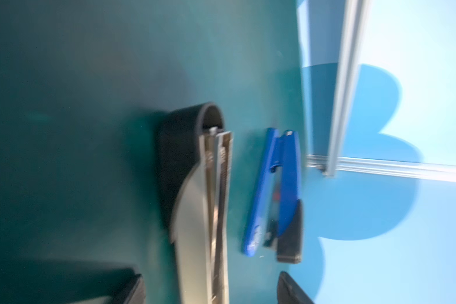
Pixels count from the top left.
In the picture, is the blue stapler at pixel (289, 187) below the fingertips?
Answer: No.
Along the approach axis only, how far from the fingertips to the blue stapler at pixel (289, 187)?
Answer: 12.5 centimeters forward.
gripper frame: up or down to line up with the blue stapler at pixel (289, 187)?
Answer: The gripper should go down.
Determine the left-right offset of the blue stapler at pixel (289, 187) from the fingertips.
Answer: 9.1 centimeters to the right, roughly.
